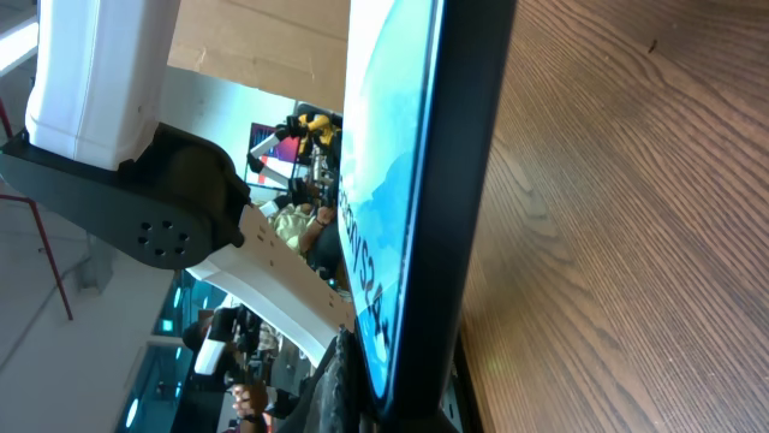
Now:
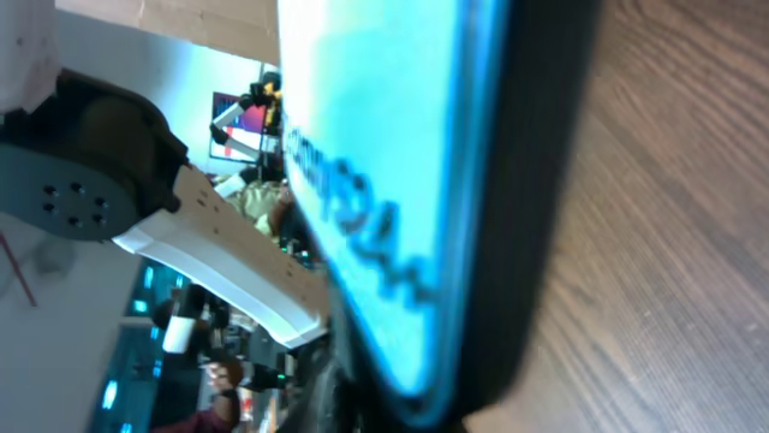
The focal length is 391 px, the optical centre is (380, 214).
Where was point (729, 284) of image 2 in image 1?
[746, 336]
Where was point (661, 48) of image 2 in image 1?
[679, 114]
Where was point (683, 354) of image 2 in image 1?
[703, 401]
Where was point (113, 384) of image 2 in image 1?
[136, 402]
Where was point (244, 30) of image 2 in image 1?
[291, 74]
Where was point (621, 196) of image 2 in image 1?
[643, 247]
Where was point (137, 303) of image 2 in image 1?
[165, 322]
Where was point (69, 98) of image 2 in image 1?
[160, 146]
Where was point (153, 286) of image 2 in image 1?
[180, 306]
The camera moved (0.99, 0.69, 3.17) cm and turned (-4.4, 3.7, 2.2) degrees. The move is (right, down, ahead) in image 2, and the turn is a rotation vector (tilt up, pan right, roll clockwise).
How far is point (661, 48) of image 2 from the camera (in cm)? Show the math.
In image 1: (679, 114)
Lens distortion: small
Corrected for the turn = (679, 114) rotated by (4.4, -3.7, -2.2) degrees = (643, 76)
Parallax in y = 76 - 48 = 28 px
Pixels from centre = 76 - 214 = -138 px
Depth = (focal length × move down - pixels from centre × move ahead) / parallax = (391 × 0.69 - (-138) × 3.17) / 28 = (269.79 - (-437.46)) / 28 = 707.25 / 28 = 25.3 cm
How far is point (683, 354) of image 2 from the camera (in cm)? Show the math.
In image 1: (703, 401)
Lens distortion: small
Corrected for the turn = (703, 401) rotated by (4.4, -3.7, -2.2) degrees = (659, 346)
Parallax in x = 659 - 683 = -24 px
Pixels from centre = 659 - 380 = 279 px
Depth = (focal length × move right - pixels from centre × move ahead) / parallax = (391 × 0.99 - 279 × 3.17) / (-24) = (387.09 - 884.43) / (-24) = -497.34 / (-24) = 20.7 cm
